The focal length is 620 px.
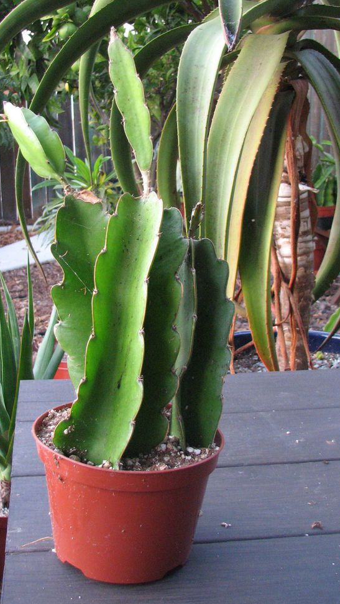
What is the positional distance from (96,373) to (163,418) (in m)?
0.08

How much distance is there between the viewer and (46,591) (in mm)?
605

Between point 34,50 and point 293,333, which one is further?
point 34,50

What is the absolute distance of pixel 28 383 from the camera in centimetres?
117

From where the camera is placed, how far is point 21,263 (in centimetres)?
435

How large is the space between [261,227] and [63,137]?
582 centimetres

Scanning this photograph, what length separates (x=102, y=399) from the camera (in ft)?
1.96

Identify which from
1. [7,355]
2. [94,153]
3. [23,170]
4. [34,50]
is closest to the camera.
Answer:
[23,170]

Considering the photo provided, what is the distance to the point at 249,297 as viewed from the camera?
122 centimetres

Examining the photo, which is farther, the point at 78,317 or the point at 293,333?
the point at 293,333

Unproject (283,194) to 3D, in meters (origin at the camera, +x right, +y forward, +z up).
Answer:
(0.30, 1.61, 0.28)

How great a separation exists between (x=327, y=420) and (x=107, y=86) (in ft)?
6.45

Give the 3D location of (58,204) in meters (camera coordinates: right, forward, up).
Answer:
(-0.66, 3.65, 0.58)

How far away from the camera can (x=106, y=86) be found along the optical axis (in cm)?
257

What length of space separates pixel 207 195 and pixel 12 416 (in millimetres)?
717

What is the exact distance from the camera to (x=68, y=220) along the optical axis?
598 millimetres

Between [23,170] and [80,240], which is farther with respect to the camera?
[23,170]

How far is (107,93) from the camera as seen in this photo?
267cm

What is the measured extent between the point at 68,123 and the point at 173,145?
18.5ft

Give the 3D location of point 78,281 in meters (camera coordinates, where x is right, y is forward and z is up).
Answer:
(-0.09, 0.61, 0.02)

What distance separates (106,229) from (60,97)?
2037 mm

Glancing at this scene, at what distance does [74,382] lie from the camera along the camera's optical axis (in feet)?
2.12

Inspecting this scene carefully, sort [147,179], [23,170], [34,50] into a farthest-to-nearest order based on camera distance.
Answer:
[34,50] > [23,170] > [147,179]
